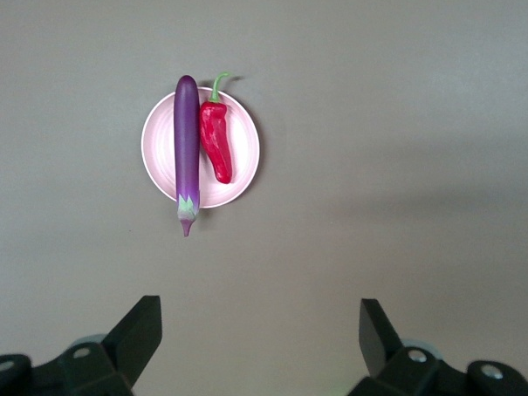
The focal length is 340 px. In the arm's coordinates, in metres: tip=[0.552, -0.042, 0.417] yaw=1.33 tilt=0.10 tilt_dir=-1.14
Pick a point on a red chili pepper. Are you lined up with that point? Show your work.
Red chili pepper: at (212, 110)
Spot straight below the gripper: (295, 189)
Gap right in the picture ≈ -0.124 m
Gap up in the picture ≈ 0.132 m
Picture right, in the arm's axes = (cos(yaw), sin(yaw)) = (cos(1.33), sin(1.33)) = (0.238, 0.971)
Picture up, in the arm's axes = (-sin(yaw), cos(yaw)) = (-0.971, 0.238)
Move = gap right × picture right + gap up × picture up = -0.124 × (0.238, 0.971) + 0.132 × (-0.971, 0.238) = (-0.158, -0.089) m
Goal = tip + move = (0.552, -0.042) + (-0.158, -0.089) = (0.394, -0.131) m
Distance to move = √((-0.158)² + (-0.089)²) = 0.181 m
Lined up (within 0.02 m)? 0.181 ≥ 0.02, so no
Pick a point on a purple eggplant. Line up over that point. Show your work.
Purple eggplant: at (187, 101)
Spot straight below the gripper: (295, 189)
Gap right in the picture ≈ -0.158 m
Gap up in the picture ≈ 0.144 m
Picture right, in the arm's axes = (cos(yaw), sin(yaw)) = (cos(1.33), sin(1.33)) = (0.238, 0.971)
Picture up, in the arm's axes = (-sin(yaw), cos(yaw)) = (-0.971, 0.238)
Move = gap right × picture right + gap up × picture up = -0.158 × (0.238, 0.971) + 0.144 × (-0.971, 0.238) = (-0.177, -0.119) m
Goal = tip + move = (0.552, -0.042) + (-0.177, -0.119) = (0.375, -0.161) m
Distance to move = √((-0.177)² + (-0.119)²) = 0.213 m
Lined up before moving (within 0.02 m)? 0.213 ≥ 0.02, so no
